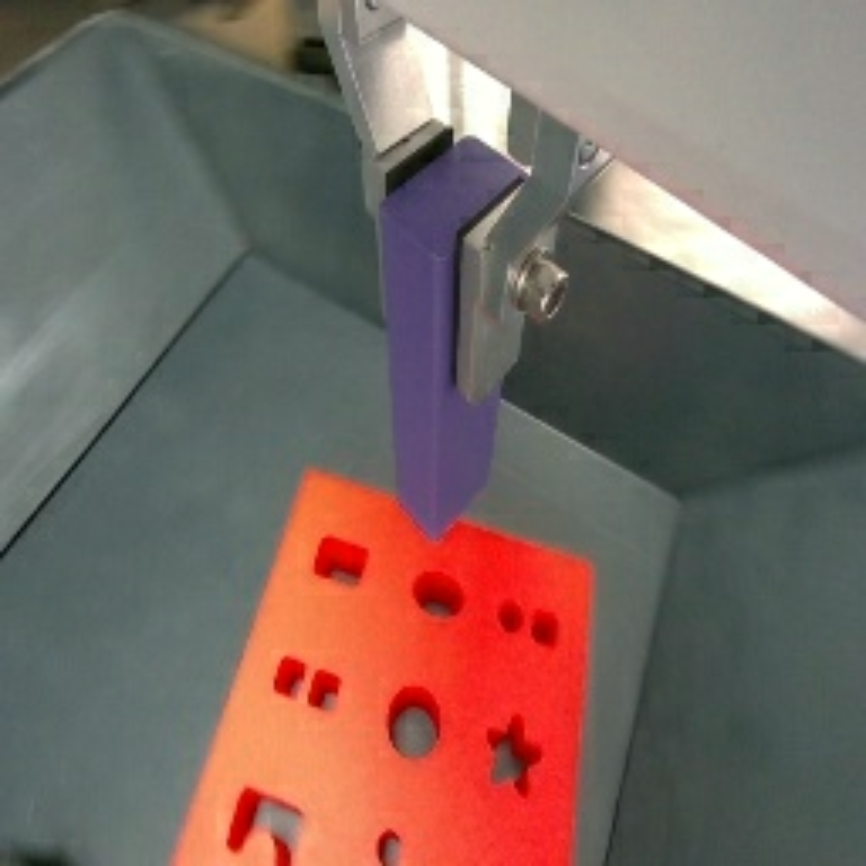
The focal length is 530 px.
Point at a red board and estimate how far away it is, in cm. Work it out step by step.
Location: (367, 624)
Endpoints: (241, 666), (575, 777)
Size in pixels = √((575 - 241)² + (777 - 666)²) = 352 px
True size ≈ 22.7 cm
Depth = focal length × true size / size in pixels = 530 × 22.7 / 352 = 34.2 cm
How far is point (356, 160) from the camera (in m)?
0.474
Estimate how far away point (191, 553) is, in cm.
44.1
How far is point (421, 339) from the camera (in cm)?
14.8
